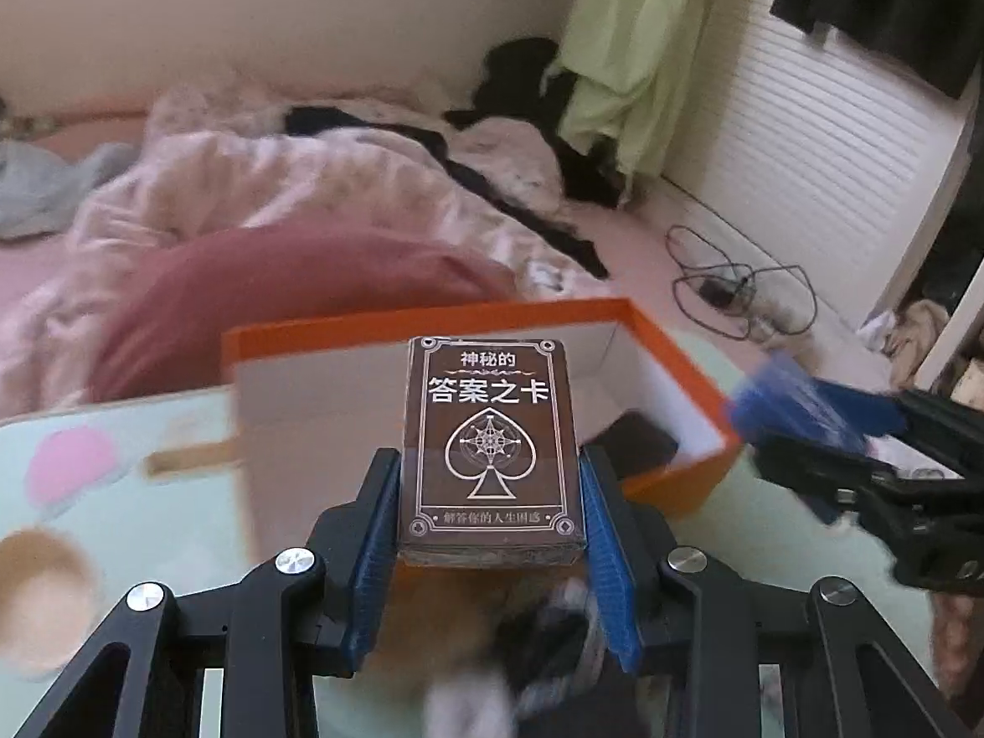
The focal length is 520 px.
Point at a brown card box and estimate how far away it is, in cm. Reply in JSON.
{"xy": [492, 449], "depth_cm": 10.6}
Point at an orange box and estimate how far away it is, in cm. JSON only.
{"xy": [320, 389], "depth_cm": 24.6}
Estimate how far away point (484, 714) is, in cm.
13.5
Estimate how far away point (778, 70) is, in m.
0.759
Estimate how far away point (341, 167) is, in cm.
55.8
